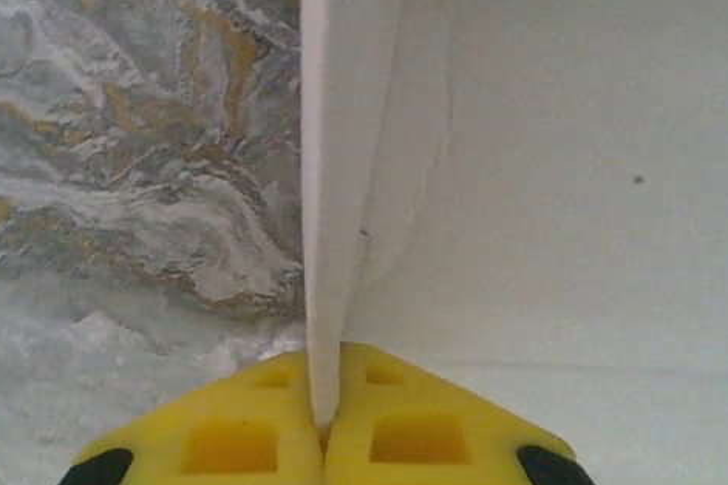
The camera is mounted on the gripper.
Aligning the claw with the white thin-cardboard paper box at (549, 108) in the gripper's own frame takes 3.7 cm right and 3.6 cm up.
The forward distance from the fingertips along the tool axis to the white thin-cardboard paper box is 2.4 cm.
